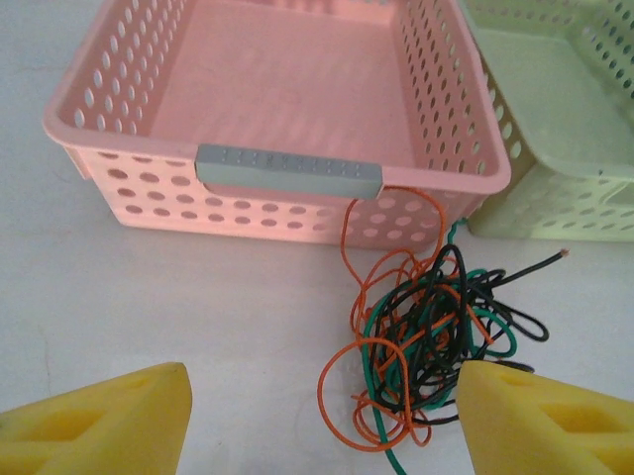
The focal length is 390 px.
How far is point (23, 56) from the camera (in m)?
0.292
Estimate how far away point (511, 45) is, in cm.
40.3
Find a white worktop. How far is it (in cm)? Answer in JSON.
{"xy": [149, 297], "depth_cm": 21.0}
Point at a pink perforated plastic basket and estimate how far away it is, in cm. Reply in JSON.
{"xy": [128, 183], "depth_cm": 18.8}
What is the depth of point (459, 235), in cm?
26.3
